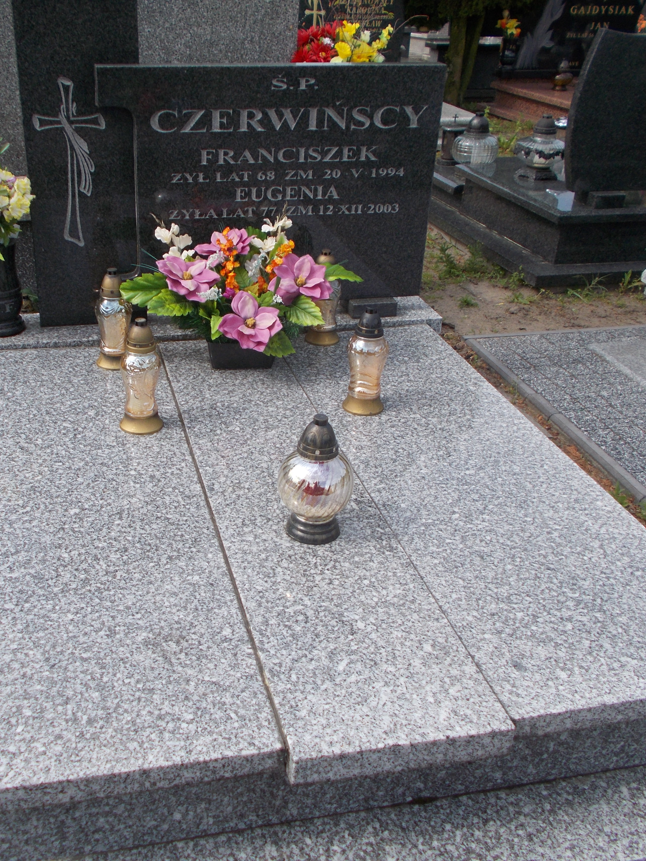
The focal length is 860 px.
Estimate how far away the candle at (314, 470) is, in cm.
170.9
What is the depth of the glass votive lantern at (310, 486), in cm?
170.9
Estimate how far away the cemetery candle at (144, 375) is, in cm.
209.8
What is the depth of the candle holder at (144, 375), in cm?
209.8
